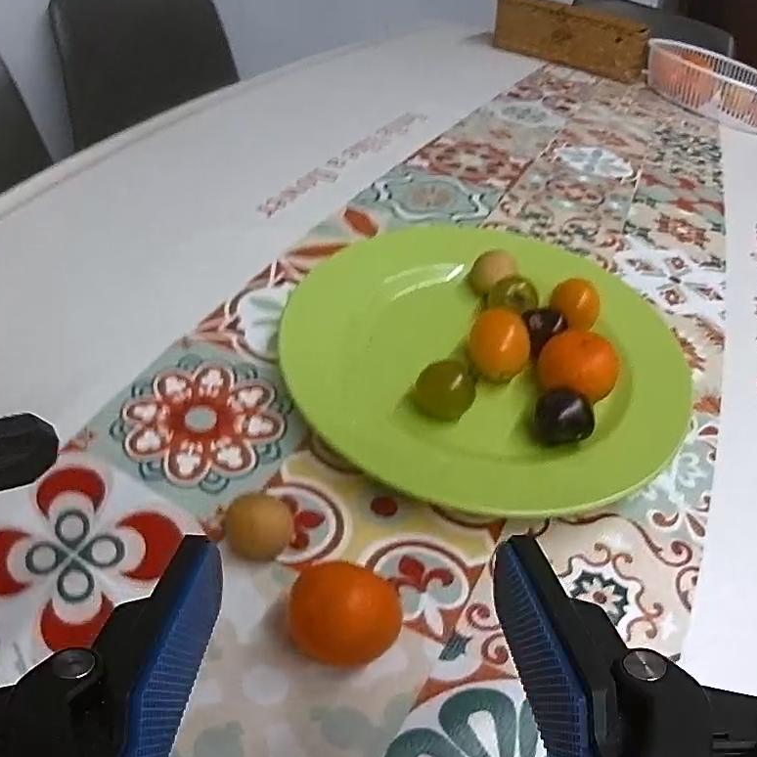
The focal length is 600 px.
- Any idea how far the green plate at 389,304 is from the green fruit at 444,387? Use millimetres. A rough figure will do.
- Just about 90 millimetres.
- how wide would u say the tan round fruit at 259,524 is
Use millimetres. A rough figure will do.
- About 27 millimetres across.
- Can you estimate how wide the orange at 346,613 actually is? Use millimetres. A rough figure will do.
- Roughly 38 millimetres.
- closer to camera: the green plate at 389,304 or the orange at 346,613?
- the orange
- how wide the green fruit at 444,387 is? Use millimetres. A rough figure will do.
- That'd be about 28 millimetres.
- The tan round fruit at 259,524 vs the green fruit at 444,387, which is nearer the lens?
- I'd say the tan round fruit.
